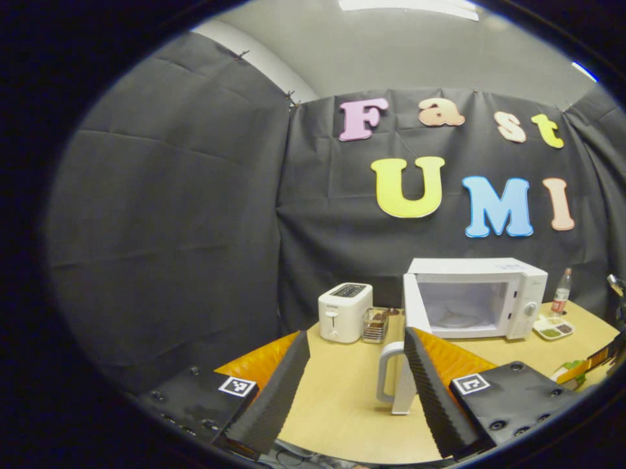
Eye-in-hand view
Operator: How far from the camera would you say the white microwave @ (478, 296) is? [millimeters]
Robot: The depth is 530 mm.
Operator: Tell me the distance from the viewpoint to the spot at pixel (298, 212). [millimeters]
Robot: I'd estimate 1020 mm.
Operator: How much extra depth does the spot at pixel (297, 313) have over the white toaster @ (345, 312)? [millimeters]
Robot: 492 mm behind.
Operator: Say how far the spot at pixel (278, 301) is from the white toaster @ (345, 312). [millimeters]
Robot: About 615 mm.
